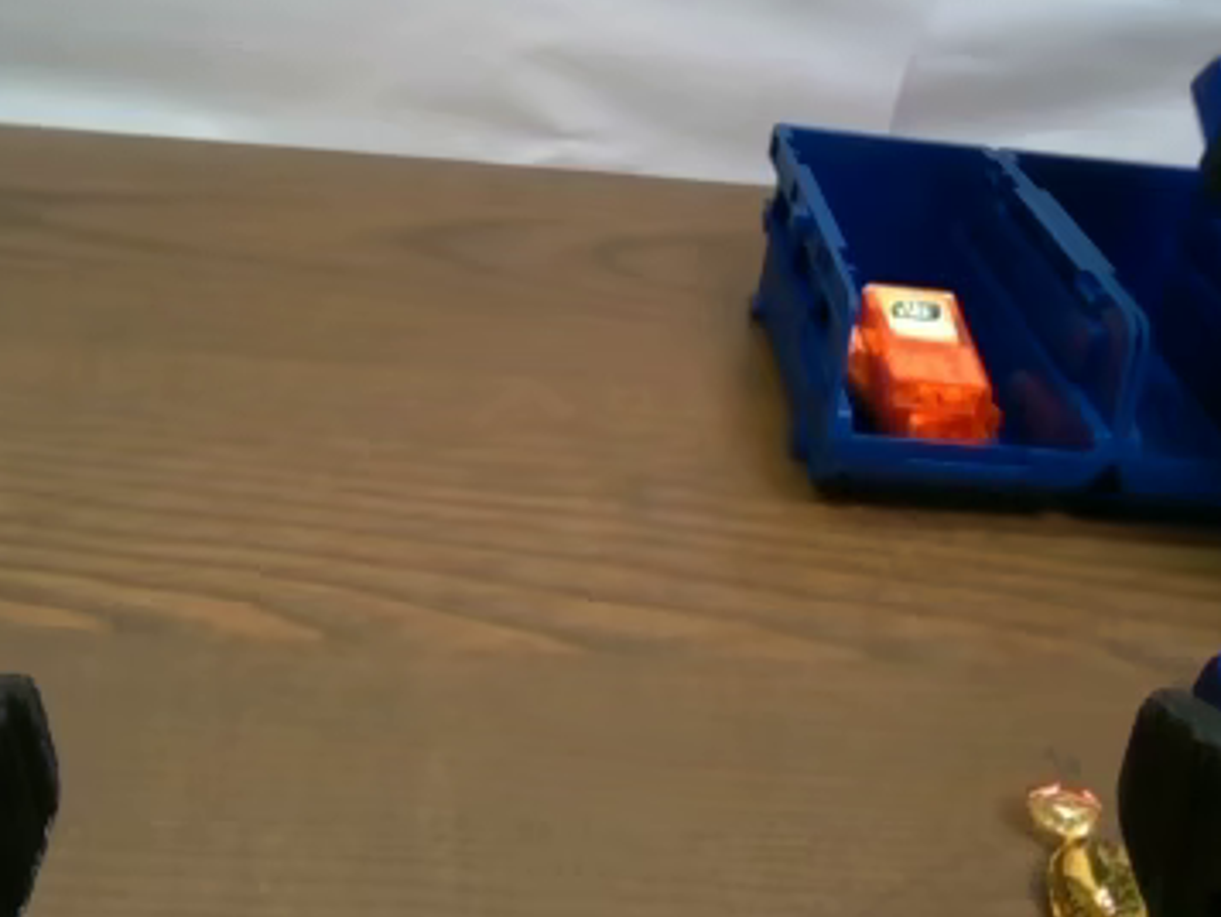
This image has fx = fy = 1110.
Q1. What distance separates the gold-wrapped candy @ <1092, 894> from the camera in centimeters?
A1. 26.4

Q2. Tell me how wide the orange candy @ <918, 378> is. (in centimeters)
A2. 4.7

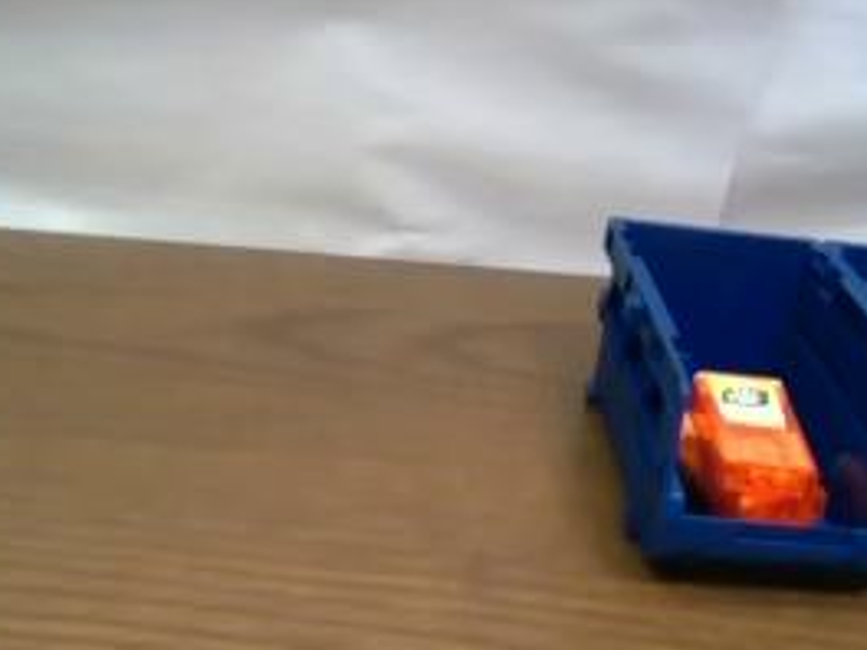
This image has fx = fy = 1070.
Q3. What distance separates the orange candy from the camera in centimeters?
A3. 38.7

